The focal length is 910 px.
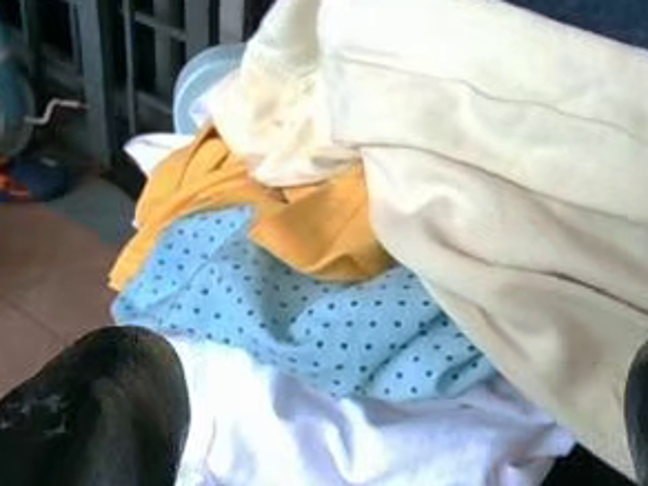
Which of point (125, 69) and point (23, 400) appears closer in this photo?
point (23, 400)

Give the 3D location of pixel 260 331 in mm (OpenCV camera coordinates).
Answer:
(-19, 27, 274)

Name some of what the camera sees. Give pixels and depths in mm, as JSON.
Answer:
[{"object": "orange cloth", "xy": [278, 218], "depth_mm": 306}, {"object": "blue dotted cloth", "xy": [300, 316], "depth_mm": 273}, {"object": "white cloth", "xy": [347, 447], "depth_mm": 261}]

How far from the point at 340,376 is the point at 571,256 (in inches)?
2.89

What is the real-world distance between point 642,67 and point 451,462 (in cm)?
11.9

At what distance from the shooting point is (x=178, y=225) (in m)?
0.34

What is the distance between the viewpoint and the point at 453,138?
26.4 centimetres

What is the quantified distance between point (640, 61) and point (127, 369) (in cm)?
19.3

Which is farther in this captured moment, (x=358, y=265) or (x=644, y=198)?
(x=358, y=265)

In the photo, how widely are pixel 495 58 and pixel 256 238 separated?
9.6cm

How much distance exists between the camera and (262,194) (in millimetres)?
343

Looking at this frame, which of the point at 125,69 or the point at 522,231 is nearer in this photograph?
the point at 522,231

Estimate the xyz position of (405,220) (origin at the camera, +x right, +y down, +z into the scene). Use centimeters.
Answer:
(2.4, -0.6, 27.1)

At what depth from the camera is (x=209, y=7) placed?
126.8cm

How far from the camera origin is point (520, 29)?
0.26 metres

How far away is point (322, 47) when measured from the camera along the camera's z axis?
1.014 feet

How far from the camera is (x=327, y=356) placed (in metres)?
0.26

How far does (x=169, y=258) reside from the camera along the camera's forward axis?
1.084 feet
